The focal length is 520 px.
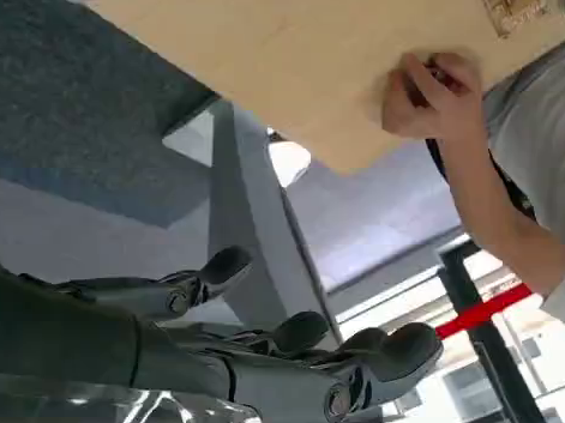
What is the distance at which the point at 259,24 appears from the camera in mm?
452

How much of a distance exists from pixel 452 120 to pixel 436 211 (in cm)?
258.4

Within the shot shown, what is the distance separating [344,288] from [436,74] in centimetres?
329.1

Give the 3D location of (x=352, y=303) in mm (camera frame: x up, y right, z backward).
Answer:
(-667, 506, -3741)

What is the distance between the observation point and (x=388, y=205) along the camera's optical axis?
108.64 inches

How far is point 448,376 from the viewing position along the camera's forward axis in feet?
11.546

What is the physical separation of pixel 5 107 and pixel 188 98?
493mm

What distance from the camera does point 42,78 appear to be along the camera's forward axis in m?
1.350

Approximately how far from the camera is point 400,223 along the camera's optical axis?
3.046 meters

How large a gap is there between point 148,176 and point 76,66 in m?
0.560

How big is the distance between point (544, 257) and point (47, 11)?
1145mm

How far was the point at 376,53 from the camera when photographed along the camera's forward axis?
21.08 inches

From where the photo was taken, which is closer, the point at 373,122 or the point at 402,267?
the point at 373,122

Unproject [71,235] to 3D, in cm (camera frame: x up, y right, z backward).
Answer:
(-9.2, -80.6, -201.2)

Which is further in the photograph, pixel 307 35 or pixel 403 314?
pixel 403 314

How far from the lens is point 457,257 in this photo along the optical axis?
3.594 meters

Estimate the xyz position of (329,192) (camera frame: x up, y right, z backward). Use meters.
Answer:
(0.090, 0.220, -2.415)

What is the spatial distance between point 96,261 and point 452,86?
1969mm

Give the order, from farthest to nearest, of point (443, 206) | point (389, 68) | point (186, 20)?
point (443, 206) > point (389, 68) > point (186, 20)

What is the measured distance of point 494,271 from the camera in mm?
3555

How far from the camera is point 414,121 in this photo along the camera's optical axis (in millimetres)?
576

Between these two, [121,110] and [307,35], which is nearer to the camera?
[307,35]

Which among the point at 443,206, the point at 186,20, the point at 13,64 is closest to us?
the point at 186,20
